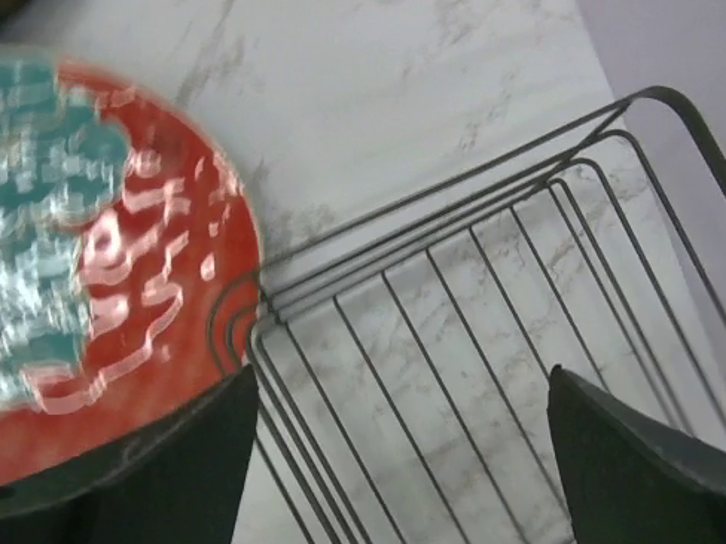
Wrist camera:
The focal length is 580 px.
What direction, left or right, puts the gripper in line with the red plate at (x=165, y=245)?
left
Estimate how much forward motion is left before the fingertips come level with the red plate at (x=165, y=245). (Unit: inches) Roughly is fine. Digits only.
5
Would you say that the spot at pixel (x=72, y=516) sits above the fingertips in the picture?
no
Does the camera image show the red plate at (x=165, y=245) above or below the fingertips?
above
